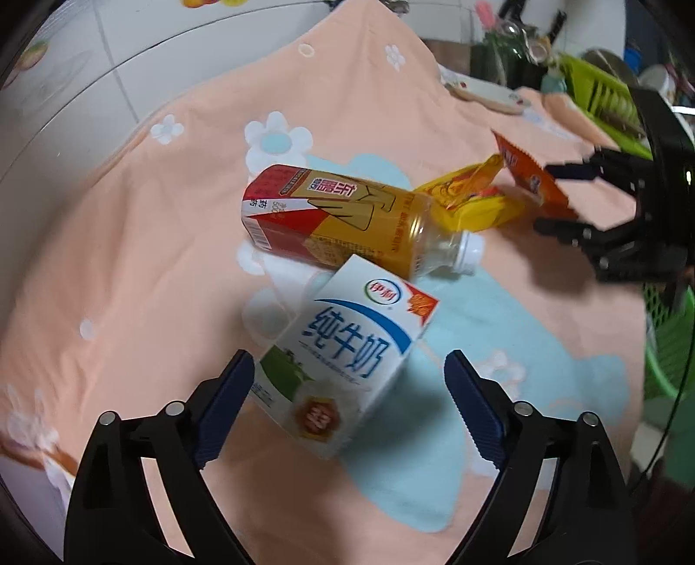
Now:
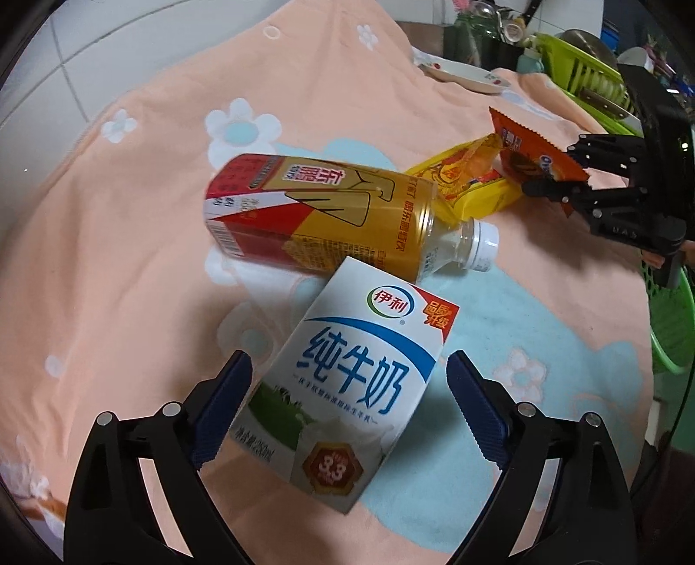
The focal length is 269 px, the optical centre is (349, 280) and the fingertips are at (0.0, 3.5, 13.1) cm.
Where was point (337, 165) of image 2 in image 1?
[351, 180]
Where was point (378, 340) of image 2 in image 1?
[368, 320]
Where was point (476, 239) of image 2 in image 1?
[462, 246]
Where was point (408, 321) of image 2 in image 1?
[395, 308]
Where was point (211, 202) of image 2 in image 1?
[248, 203]
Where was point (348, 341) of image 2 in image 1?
[345, 319]
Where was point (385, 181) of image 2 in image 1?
[388, 195]
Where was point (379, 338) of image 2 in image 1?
[369, 319]
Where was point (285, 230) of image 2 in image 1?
[305, 230]
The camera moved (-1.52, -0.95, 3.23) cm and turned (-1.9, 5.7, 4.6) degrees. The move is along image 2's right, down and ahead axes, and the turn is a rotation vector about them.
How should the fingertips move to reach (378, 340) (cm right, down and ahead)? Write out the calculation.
Match in image 1: (368, 320)
Lens distortion: small
Corrected for the turn = (368, 320) rotated by (1.9, -5.7, -4.6) degrees = (344, 310)
Shift in x = 344 − 378 = -34 px
Pixels from centre = 344 − 349 = -5 px
Depth = (focal length × move right − pixels from centre × move ahead) / shift = (269 × (-1.52) − (-5) × 3.23) / (-34) = (-408.88 − (-16.15)) / (-34) = -392.73 / (-34) = 11.6 cm
Right of the camera = (x − centre x) × depth / focal length = (378 − 349) × 11.6 / 269 = 1.3 cm
Down from the camera = (y − centre y) × depth / focal length = (340 − 280) × 11.6 / 269 = 2.6 cm
Offset = (right, down, depth) − fingertips = (1.3, 2.6, 11.6) − (0.0, 3.5, 13.1) = (1.3, -0.9, -1.5) cm
Between the fingers? maybe
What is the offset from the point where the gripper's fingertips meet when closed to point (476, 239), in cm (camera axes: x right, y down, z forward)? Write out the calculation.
Match in image 1: (462, 246)
Lens distortion: too large to triangulate
Depth by eye ≈ 13.5 cm
Right of the camera ≈ 7.0 cm
Down from the camera ≈ -2.3 cm
Offset = (right, down, depth) − fingertips = (7.0, -2.3, 13.5) − (0.0, 3.5, 13.1) = (7.0, -5.8, 0.4) cm
Between the fingers? no
